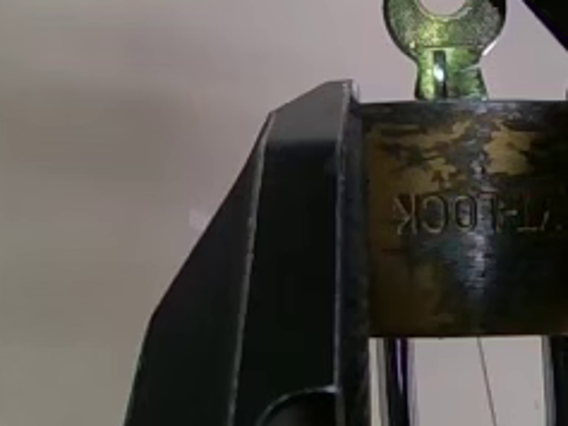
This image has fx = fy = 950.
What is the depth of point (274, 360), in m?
0.062
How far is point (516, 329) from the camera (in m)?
0.094
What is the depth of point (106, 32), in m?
0.250
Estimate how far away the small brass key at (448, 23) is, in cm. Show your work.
Real size ~ 1.3 cm
Edges: (387, 23), (504, 23)
Size in pixels = 504 - 387 = 117 px
Distance from the camera = focal length * real size / size in pixels = 950 * 1.3 / 117 = 10.6 cm
